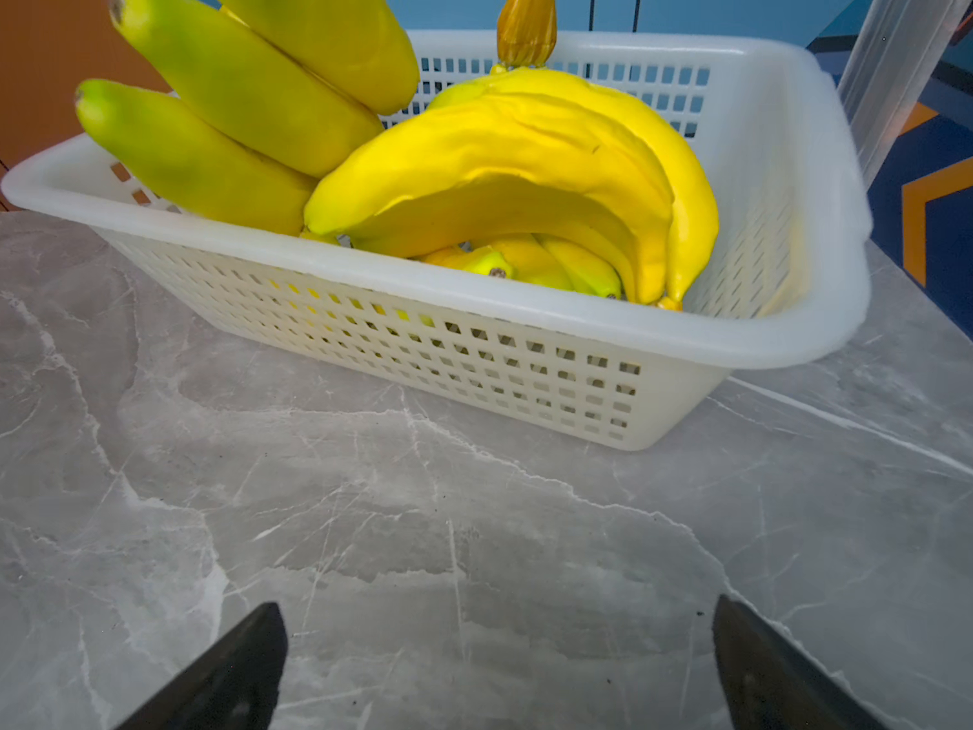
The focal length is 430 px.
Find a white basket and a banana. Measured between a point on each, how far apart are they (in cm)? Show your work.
White basket: at (602, 369), depth ≈ 14.8 cm
Banana: at (184, 159), depth ≈ 14.7 cm
Gap in the image plane ≈ 15.6 cm
Depth gap = 14.8 − 14.7 = 0.1 cm
Straight-line distance = √(gap in the image plane² + depth gap²) = √(15.6² + 0.1²) = 15.6 cm
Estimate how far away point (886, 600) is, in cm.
16.3
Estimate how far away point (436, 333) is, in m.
0.168
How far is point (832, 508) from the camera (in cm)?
18.6
